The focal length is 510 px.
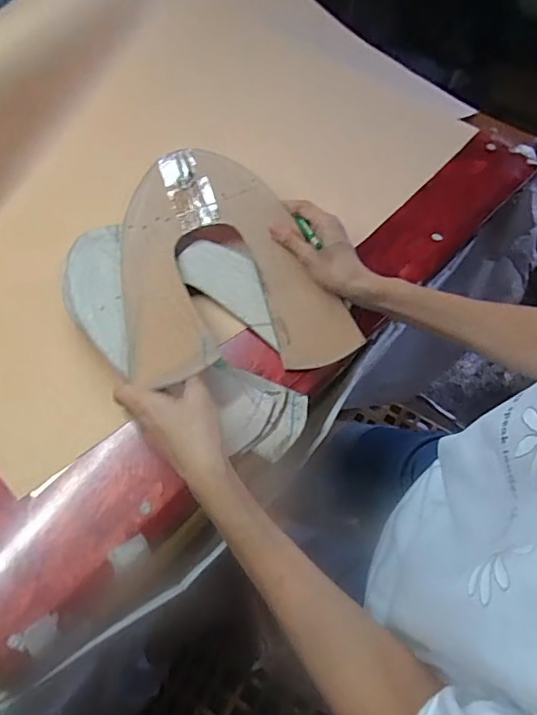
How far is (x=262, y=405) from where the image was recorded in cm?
45.8

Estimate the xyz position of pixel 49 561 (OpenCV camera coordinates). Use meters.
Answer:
(-0.180, 0.168, 0.414)

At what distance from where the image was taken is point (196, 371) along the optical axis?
433mm

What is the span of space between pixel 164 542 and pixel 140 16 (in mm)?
755

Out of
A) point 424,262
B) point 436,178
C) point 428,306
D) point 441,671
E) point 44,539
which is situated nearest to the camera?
point 441,671

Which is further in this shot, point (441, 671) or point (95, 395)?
point (95, 395)

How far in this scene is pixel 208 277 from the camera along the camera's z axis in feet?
1.73

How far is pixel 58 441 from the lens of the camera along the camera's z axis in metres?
0.47

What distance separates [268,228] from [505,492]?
0.35 metres

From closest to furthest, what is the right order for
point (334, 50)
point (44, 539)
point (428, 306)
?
point (44, 539)
point (428, 306)
point (334, 50)

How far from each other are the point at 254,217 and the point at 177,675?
846 millimetres

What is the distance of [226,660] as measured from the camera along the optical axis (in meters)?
0.94

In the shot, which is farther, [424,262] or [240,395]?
[424,262]

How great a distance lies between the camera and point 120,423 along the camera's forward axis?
470 mm

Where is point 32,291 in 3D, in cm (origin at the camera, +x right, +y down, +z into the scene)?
(-25.7, -7.2, 55.0)

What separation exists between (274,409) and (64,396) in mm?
212

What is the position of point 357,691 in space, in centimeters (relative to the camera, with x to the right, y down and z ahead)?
(5.1, 19.1, 28.9)

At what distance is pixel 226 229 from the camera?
1.784 ft

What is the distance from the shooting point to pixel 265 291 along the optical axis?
0.52 metres

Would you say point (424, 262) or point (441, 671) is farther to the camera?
point (424, 262)

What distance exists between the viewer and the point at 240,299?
520mm

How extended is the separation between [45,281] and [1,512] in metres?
0.25

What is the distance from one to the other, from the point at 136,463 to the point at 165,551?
0.265 ft
